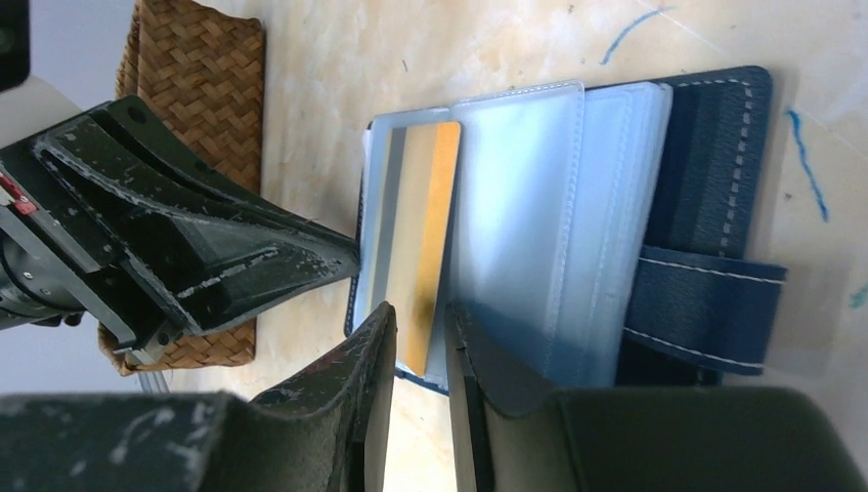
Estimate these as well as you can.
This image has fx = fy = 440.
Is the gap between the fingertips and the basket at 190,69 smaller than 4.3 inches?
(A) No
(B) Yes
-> (A) No
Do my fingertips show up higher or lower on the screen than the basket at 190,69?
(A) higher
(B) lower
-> (B) lower
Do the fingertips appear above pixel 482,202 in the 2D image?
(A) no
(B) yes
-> (A) no
